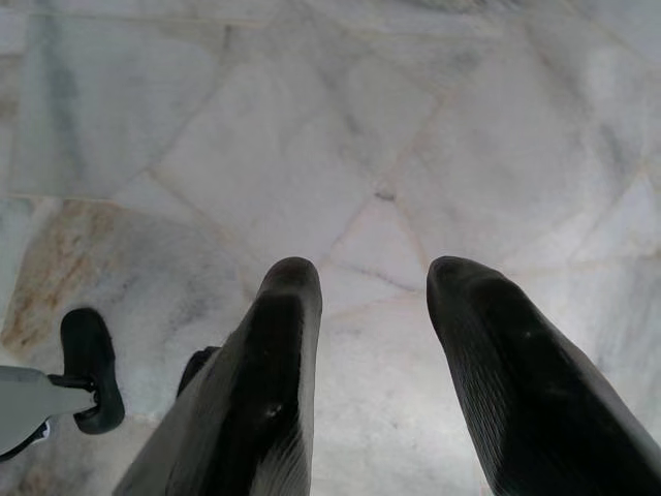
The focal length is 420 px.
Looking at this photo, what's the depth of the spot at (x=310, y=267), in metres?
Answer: Roughly 0.097 metres from the viewpoint.
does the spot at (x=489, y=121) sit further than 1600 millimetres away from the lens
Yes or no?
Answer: no
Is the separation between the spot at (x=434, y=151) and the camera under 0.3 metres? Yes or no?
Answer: no
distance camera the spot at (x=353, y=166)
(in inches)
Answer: The spot at (x=353, y=166) sits about 26.5 inches away.
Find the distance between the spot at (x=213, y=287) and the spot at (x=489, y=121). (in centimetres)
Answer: The distance is about 51.9 centimetres.
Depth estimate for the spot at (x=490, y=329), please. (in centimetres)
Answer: That's 6.7 centimetres.
